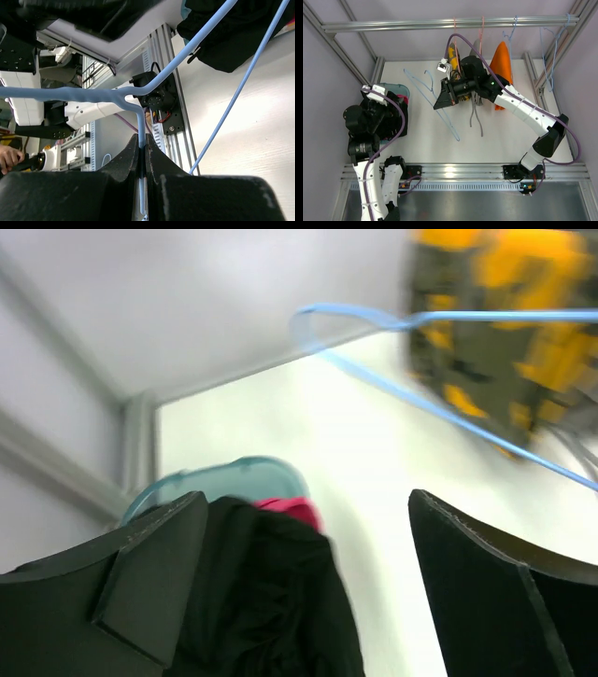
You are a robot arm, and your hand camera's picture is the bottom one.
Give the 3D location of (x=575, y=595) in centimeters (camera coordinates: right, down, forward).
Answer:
(4.2, 2.2, 5.6)

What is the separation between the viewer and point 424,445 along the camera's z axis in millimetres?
550

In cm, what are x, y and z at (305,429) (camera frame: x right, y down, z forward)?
(0.2, -4.1, 61.6)

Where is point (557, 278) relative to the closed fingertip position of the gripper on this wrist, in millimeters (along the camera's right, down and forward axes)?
(203, -160, 141)

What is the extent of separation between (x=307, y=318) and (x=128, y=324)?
31.3cm

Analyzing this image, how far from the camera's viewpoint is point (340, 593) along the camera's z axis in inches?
14.19

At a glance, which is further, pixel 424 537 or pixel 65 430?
pixel 65 430

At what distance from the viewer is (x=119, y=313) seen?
0.589 metres

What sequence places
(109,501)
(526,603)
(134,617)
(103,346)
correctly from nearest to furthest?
1. (526,603)
2. (134,617)
3. (109,501)
4. (103,346)

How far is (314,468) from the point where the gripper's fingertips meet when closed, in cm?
41.9

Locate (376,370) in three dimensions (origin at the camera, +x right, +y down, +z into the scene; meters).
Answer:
(0.130, -0.150, 0.658)

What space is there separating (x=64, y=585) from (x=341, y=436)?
53.9 centimetres

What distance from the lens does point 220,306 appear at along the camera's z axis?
0.625 m

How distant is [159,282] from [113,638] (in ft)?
1.994

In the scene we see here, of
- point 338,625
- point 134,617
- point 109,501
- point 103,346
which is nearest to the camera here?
point 134,617

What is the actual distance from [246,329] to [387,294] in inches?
10.90

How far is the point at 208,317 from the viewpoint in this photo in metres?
0.636

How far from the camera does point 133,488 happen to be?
0.596m

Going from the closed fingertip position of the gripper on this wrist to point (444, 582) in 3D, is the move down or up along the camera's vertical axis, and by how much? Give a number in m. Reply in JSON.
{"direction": "down", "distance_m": 0.020}

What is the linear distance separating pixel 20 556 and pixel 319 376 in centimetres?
50.8

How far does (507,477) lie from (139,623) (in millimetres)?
513

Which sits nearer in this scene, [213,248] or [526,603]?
[526,603]

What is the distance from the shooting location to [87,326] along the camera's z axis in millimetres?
591

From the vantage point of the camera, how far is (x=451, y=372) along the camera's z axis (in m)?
0.473

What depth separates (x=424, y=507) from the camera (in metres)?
0.130

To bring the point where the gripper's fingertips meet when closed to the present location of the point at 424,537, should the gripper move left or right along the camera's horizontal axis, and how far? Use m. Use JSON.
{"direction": "right", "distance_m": 0.042}

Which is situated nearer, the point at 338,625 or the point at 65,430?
the point at 338,625
